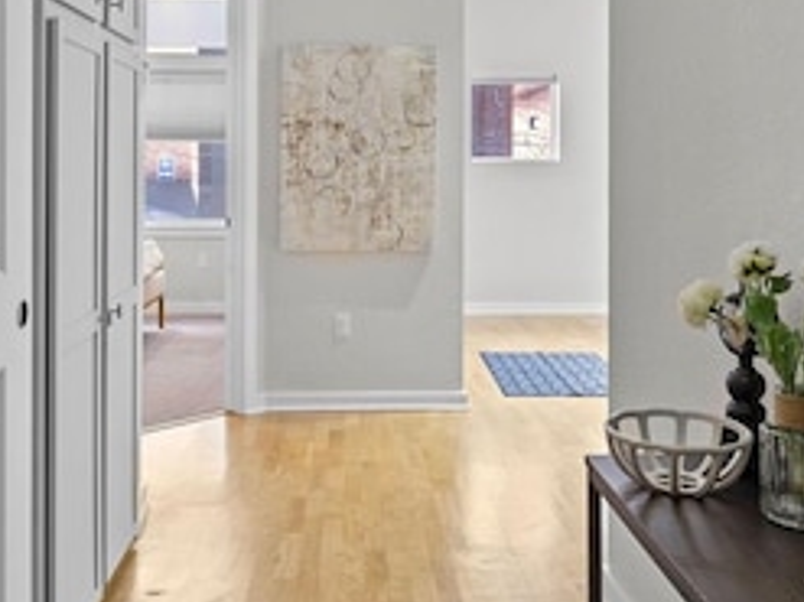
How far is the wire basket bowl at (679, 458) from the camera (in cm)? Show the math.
Edges: (605, 436), (751, 451)
Actual size ≈ 21.2 cm
Apparent size = sqrt((751 - 605)^2 + (451 - 436)^2) = 147 px
Focal length ≈ 1060 px
Depth = focal length * actual size / apparent size = 1060 * 21.2 / 147 = 152.9 cm
